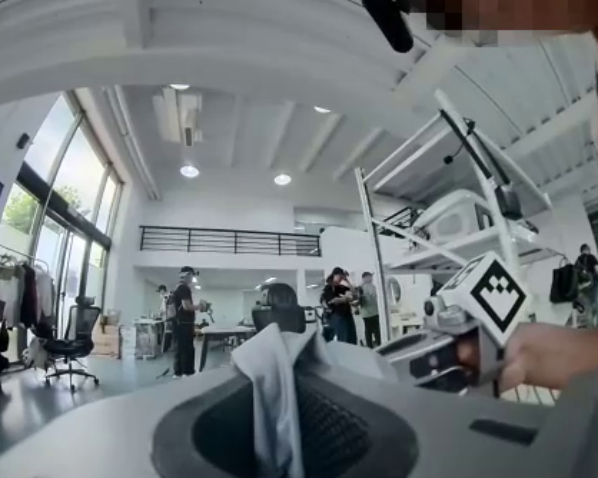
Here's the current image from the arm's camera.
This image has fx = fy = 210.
What's the z-distance of the spot at pixel (102,145) from the camera?
345 centimeters.

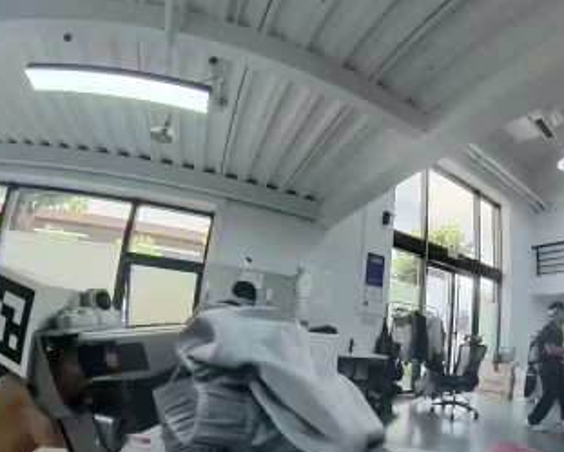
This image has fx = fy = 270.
What's the z-distance of the spot at pixel (365,173) from the camera?
247 centimeters.

